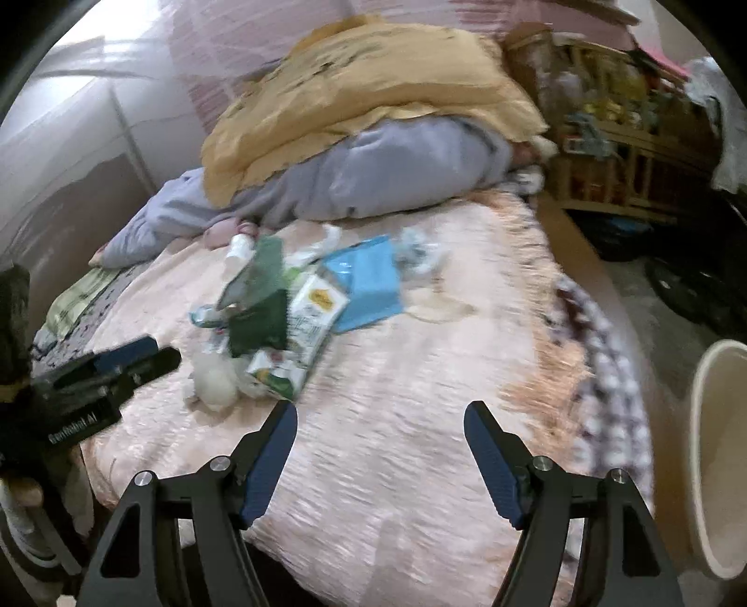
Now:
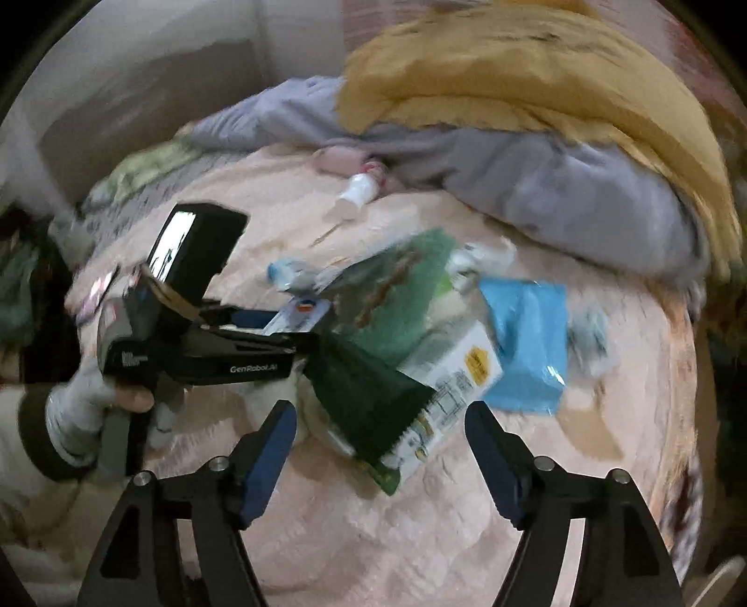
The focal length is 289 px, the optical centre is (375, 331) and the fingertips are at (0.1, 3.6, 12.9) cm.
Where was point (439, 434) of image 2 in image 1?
[309, 348]
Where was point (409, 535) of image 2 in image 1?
[319, 424]
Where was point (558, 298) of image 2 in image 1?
[383, 242]
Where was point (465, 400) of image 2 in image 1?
[320, 322]
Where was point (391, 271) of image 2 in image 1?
[249, 273]
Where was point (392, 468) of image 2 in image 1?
[283, 377]
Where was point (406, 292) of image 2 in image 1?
[261, 279]
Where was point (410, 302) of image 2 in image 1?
[265, 283]
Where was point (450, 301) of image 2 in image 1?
[302, 279]
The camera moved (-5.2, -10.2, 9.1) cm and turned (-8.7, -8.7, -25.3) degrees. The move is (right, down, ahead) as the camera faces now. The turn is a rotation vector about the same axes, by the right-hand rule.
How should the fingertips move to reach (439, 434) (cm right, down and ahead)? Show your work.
Match in image 1: (309, 348)
Lens distortion: small
Corrected for the turn = (309, 348) rotated by (8.7, 8.7, 25.3) degrees = (361, 285)
Shift in y = 285 - 434 = -149 px
Pixels from centre = 285 - 331 = -46 px
Depth = (focal length · move down - pixels from centre · move ahead) / shift = (289 · (-10.2) - (-46) · 9.1) / (-149) = (-2947.8 - (-418.6)) / (-149) = -2529.2 / (-149) = 17.0 cm
Right of the camera ≈ 4.0 cm
Down from the camera ≈ 6.5 cm
Offset = (right, down, depth) - fingertips = (4.0, 6.5, 17.0) - (0.1, 3.6, 12.9) = (3.9, 2.9, 4.1) cm
Between the fingers? no
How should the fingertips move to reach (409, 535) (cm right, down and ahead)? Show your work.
Match in image 1: (319, 424)
Lens distortion: too large to triangulate
Estimated depth ≈ 14.3 cm
Right of the camera ≈ 2.1 cm
Down from the camera ≈ 12.4 cm
Offset = (right, down, depth) - fingertips = (2.1, 12.4, 14.3) - (0.1, 3.6, 12.9) = (2.0, 8.8, 1.4) cm
Between the fingers? no
